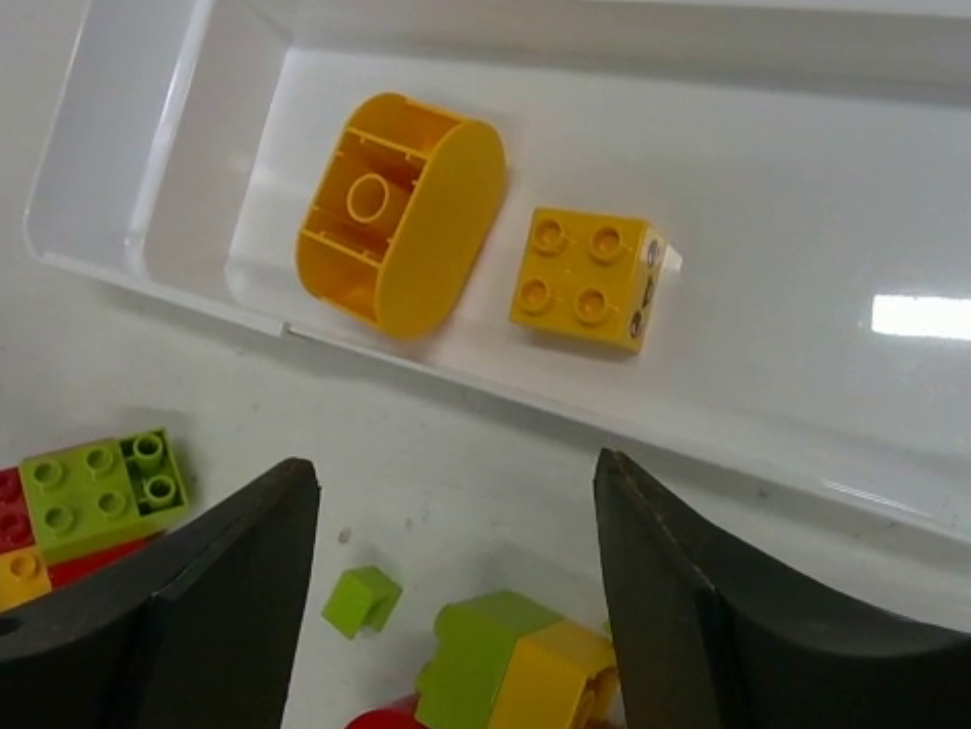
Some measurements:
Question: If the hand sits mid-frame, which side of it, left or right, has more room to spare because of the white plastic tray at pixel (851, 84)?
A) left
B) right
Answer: A)

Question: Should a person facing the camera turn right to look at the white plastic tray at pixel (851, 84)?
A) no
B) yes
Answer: A)

